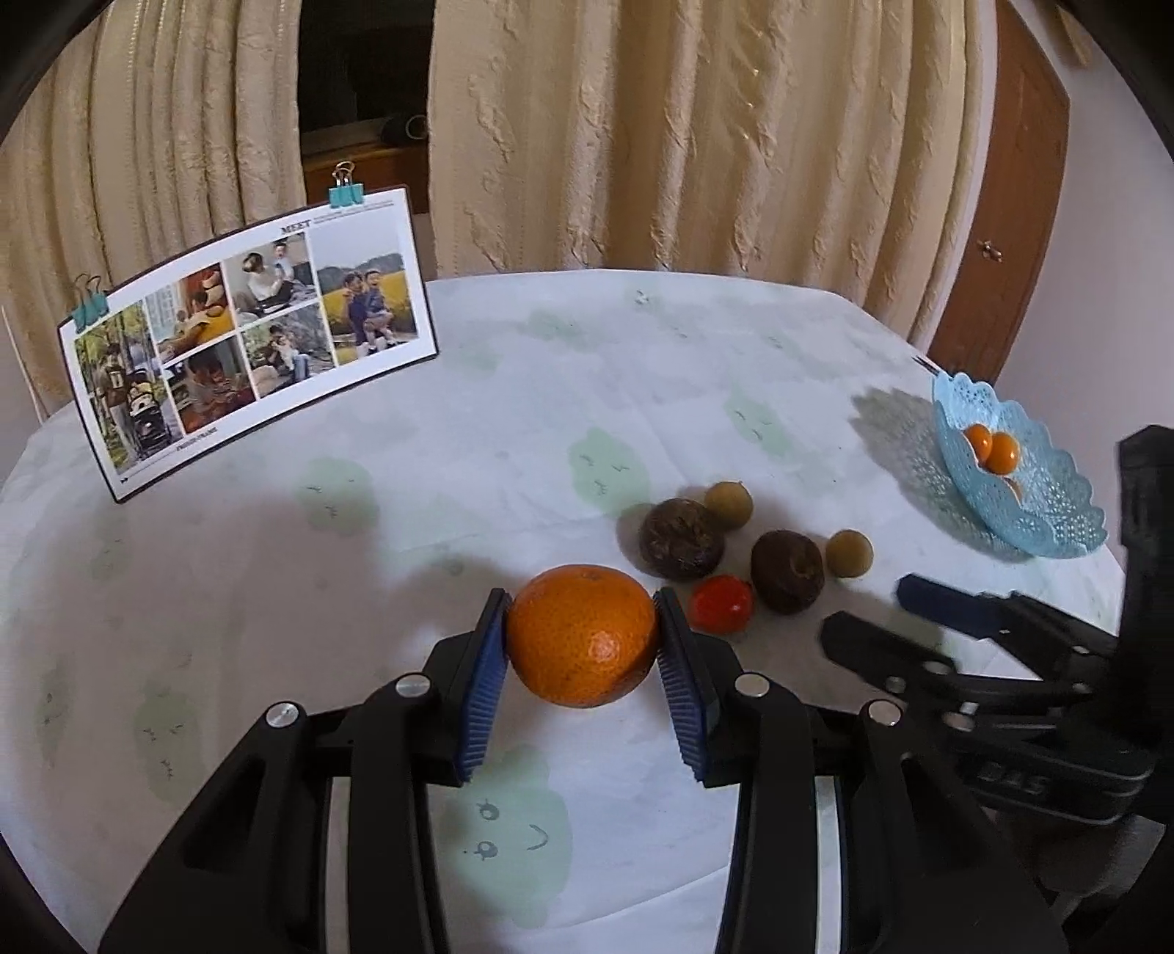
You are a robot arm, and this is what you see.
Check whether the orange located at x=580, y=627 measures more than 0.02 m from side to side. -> Yes.
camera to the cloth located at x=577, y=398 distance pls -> 0.303 m.
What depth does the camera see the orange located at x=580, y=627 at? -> 0.095 m.
